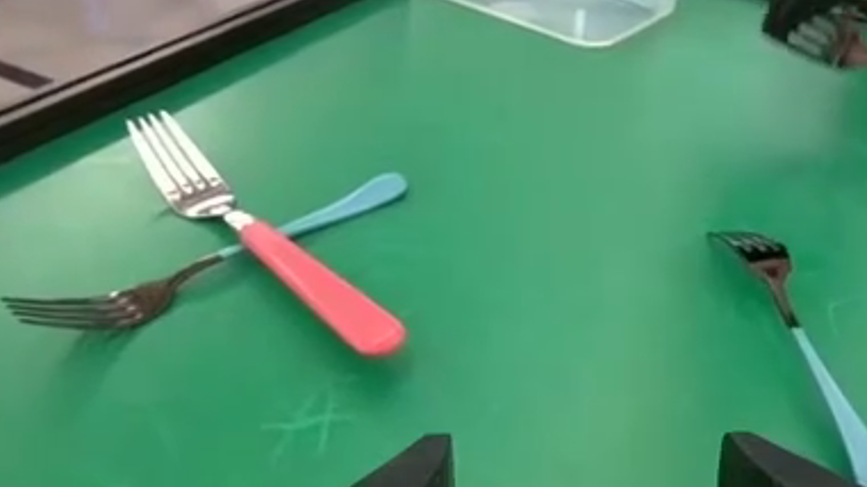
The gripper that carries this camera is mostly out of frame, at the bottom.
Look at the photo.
The horizontal offset in the image from the tool tip to the handle at (365, 324) is 0.067m left.
Along where the gripper points, the separation between its tips and the handle at (365, 324) is 0.156m.
